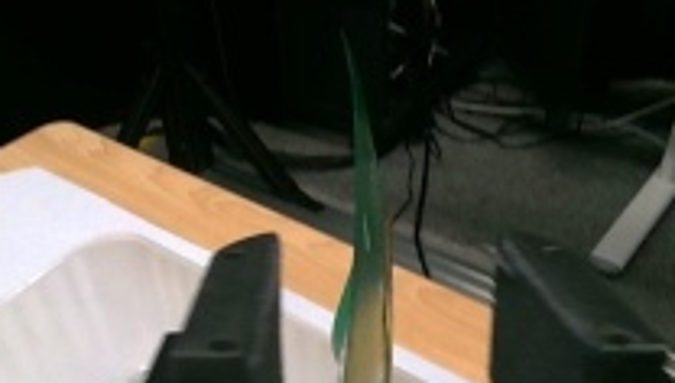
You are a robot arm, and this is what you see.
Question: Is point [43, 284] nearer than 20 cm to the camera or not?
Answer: No

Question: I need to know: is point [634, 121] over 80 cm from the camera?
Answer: Yes

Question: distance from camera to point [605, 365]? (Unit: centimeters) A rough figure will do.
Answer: 7 cm

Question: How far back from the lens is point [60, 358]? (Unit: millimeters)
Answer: 346 mm

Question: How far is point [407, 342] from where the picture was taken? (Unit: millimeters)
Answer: 432 mm

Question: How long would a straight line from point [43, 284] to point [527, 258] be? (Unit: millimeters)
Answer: 287 mm

